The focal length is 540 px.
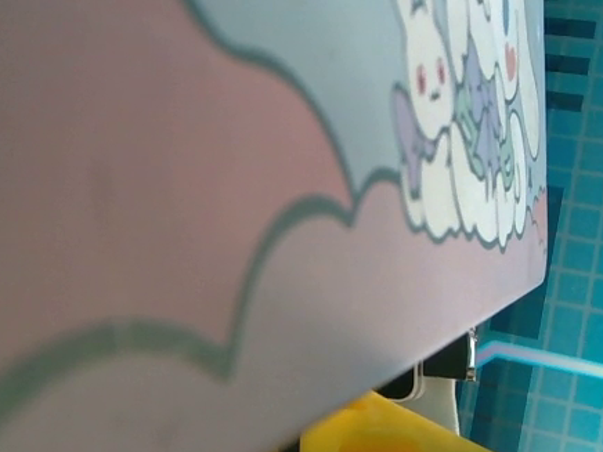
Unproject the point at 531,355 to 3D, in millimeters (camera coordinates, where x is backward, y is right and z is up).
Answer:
(-626, 257, -146)

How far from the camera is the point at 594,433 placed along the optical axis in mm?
614

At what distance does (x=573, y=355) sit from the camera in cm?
62.0

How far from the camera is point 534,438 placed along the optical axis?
2.043ft

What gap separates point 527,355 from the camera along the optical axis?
627 millimetres

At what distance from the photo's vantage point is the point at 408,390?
0.20 meters

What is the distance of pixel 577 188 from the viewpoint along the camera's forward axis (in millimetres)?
627

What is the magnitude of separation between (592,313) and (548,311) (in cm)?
4.5

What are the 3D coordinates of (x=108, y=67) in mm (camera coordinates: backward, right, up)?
(-36, -13, 11)

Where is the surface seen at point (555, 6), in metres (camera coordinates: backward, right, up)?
(-0.637, 0.295, 0.256)

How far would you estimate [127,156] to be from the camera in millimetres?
37

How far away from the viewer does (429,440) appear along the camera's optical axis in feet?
0.23

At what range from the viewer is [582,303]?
0.62 meters
